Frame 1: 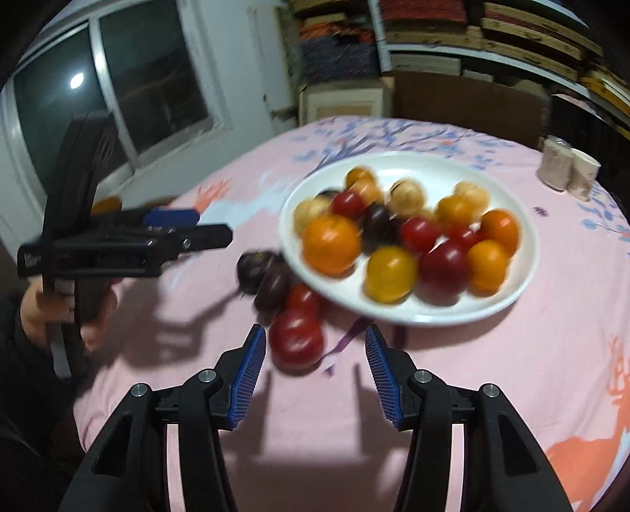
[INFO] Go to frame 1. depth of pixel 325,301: 19.6cm
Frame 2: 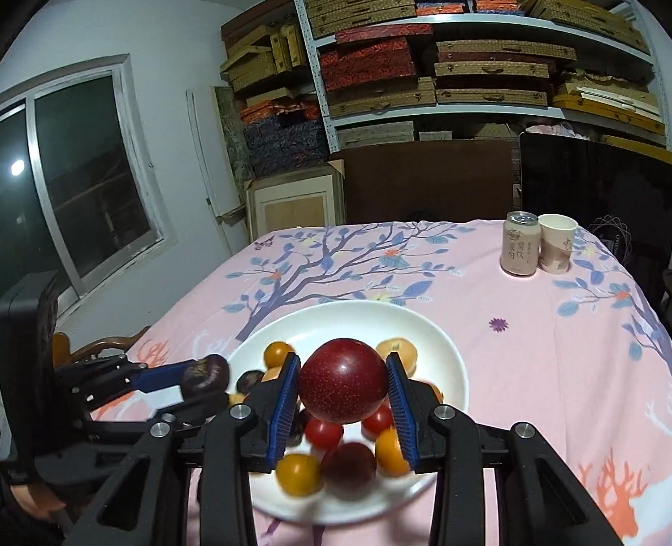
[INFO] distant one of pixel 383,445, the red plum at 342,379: Pixel 383,445
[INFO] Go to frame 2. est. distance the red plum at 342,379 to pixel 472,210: 126.2cm
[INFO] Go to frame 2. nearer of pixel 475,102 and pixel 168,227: Pixel 475,102
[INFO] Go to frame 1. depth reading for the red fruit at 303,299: 17.0cm
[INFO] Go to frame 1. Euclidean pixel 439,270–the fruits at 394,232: 5.7cm
